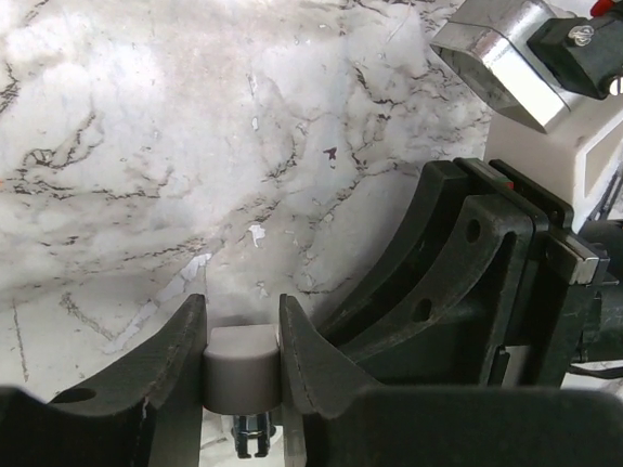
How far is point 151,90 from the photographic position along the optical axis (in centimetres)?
15.7

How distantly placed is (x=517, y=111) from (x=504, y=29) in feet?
0.089

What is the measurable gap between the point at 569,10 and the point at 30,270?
28.6 centimetres

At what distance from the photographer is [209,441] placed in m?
0.207

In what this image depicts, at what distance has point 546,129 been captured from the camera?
0.157m

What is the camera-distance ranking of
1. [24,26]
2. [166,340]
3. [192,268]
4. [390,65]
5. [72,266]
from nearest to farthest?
[166,340] → [24,26] → [72,266] → [192,268] → [390,65]

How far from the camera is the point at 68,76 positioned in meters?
0.143

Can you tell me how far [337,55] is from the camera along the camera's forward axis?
7.63 inches

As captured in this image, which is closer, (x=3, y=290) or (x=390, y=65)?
(x=3, y=290)

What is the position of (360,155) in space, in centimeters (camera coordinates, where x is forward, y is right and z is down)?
(21.2, 2.1, -3.4)

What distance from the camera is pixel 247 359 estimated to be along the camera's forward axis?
0.121 m

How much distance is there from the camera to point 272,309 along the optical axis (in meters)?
0.208

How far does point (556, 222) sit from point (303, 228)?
0.095 metres

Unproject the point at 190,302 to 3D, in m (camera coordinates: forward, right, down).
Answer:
(0.132, -0.035, 0.020)

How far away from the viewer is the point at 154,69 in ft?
0.513

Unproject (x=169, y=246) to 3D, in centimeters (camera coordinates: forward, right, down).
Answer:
(17.5, -5.4, 0.5)

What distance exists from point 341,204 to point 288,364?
129mm

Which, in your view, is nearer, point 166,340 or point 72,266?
point 166,340

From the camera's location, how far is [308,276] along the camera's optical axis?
0.214 m

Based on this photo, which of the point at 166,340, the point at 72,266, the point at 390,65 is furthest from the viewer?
the point at 390,65

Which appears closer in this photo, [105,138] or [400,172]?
[105,138]

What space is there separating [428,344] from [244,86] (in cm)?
11.8

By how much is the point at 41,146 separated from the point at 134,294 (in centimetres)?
6.2
